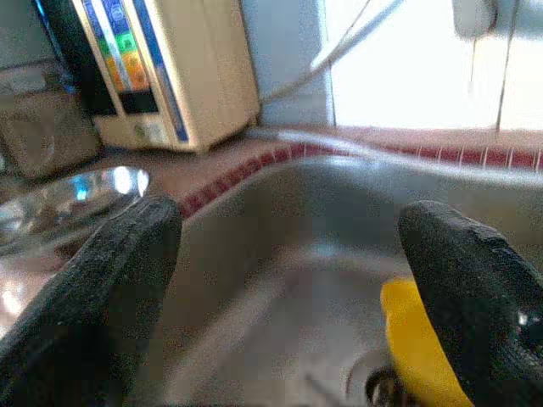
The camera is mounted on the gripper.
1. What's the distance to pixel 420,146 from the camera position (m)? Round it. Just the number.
0.35
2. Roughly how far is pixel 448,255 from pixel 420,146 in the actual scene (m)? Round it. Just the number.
0.30
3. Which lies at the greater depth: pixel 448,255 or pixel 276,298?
pixel 276,298
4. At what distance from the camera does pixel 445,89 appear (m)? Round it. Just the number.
0.36
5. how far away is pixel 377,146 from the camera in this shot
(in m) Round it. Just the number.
0.37
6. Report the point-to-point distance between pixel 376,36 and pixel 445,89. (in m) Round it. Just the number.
0.10
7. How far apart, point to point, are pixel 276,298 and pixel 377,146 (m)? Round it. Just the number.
0.21
